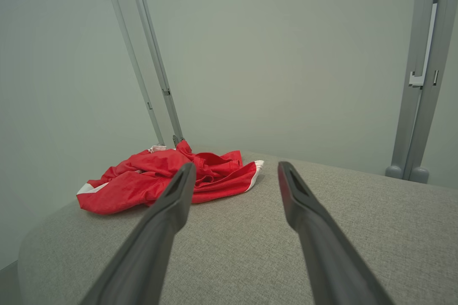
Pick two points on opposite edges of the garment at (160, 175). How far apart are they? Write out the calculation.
Physical size: about 35.5 cm
Edges: (84, 184), (263, 163)
Size in pixels = sqrt((263 - 84)^2 + (184 - 163)^2) = 180 px
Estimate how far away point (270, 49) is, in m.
0.62
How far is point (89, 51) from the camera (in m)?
0.73
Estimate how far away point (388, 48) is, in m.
0.47
